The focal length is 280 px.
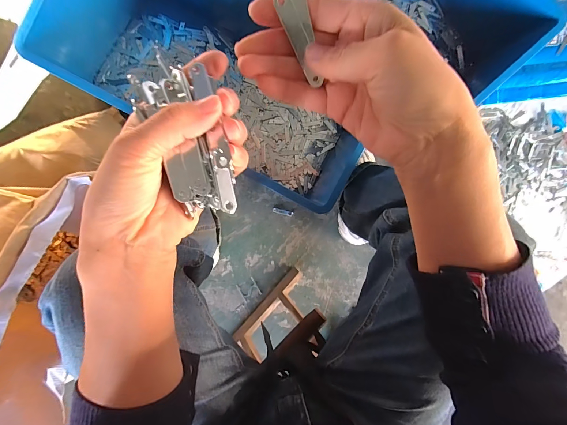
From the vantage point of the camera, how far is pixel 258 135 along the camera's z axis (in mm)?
682

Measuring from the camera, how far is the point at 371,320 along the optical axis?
1.140 feet

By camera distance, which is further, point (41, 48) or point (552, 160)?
point (552, 160)

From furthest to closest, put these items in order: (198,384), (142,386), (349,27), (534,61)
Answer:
(534,61), (198,384), (142,386), (349,27)

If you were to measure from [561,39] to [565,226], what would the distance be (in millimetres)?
486

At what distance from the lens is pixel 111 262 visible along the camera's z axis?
0.159 m

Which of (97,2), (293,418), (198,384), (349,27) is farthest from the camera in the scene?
(97,2)

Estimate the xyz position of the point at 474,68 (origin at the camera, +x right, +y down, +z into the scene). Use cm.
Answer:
(46.5, -35.0, 69.1)

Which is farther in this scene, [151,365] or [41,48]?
[41,48]

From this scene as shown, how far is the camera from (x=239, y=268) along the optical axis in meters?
0.729

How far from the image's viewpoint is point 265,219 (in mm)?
720

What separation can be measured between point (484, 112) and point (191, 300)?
32.74 inches

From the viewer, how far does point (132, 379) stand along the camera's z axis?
0.639 feet

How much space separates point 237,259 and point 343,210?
308 millimetres

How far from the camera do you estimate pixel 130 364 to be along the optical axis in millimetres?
191

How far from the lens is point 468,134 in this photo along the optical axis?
0.149 meters

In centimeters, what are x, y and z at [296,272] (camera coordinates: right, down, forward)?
(3.3, 15.0, 71.2)

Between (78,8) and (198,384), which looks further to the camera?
(78,8)

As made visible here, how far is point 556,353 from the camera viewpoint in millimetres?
198

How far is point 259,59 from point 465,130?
121 millimetres

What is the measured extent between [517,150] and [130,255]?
2.979ft

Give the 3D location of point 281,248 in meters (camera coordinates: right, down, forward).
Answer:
(-0.005, 0.092, 0.729)

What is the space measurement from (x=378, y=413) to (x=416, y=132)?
34.3 cm
